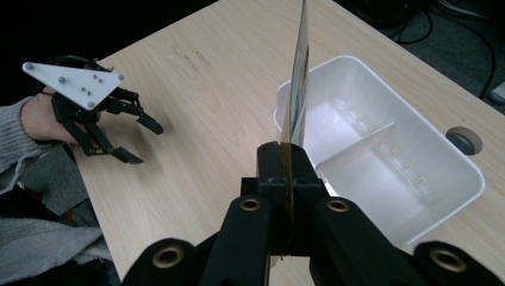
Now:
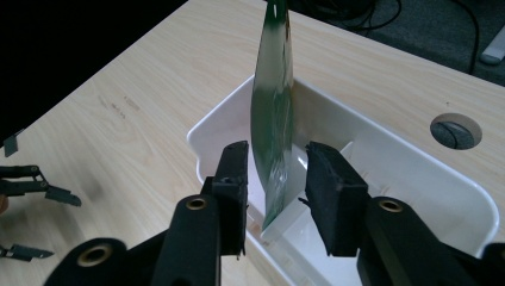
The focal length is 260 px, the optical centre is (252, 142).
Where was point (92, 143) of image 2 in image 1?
[166, 85]
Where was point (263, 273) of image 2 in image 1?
hidden
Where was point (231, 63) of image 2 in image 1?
[295, 46]
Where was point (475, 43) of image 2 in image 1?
[488, 80]
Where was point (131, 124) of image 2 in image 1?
[202, 77]
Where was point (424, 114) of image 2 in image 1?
[443, 124]
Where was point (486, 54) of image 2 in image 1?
[495, 92]
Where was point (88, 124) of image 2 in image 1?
[163, 68]
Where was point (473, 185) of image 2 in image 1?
[473, 170]
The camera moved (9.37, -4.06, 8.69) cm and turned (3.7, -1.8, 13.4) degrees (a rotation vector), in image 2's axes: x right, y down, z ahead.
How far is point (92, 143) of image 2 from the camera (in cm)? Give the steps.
Same point in image 1: (166, 85)
Lens distortion: small
With the camera's turn undone = (166, 85) rotated by (-3.7, 1.8, -13.4) degrees = (167, 123)
Shift in x = 167 - 92 = 75 px
Pixels from centre = 167 - 252 = -85 px
Depth = (focal length · move right - pixels from centre · move ahead) / shift = (260 · 9.37 - (-85) · 8.69) / 75 = (2436.2 - (-738.65)) / 75 = 3174.85 / 75 = 42.3 cm
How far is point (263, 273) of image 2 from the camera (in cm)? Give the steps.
Same point in image 1: hidden, so can't triangulate
Depth by eye ≈ 26.8 cm
